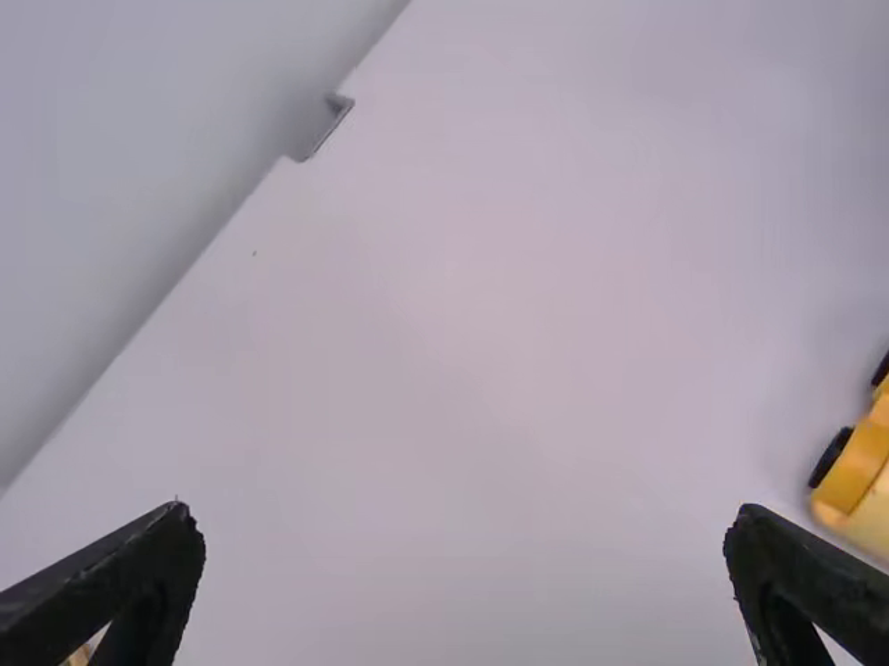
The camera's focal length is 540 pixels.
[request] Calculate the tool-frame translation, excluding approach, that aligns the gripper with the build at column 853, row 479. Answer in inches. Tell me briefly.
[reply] You'd move 5.3 inches to the right and 2.0 inches down.
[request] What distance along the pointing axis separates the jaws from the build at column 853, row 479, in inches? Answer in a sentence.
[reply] The gripper's remaining advance to be level with the build at column 853, row 479 is 2.9 inches.
